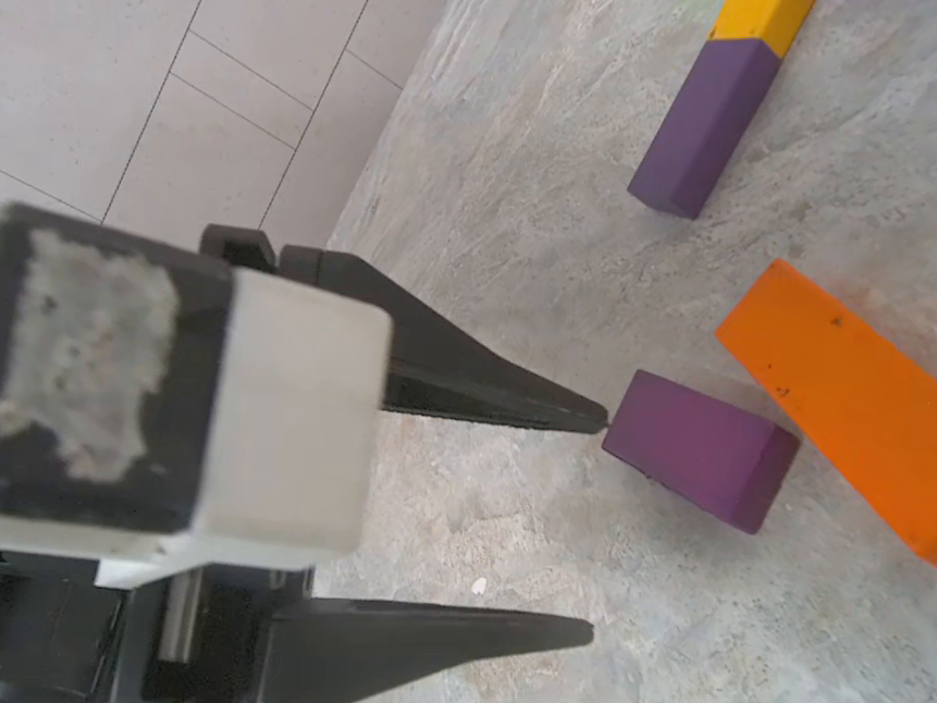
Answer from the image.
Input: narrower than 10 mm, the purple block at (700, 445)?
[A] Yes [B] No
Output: B
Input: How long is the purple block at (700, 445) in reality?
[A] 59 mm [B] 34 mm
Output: A
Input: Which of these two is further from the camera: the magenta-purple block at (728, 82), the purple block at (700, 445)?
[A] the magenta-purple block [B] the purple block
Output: A
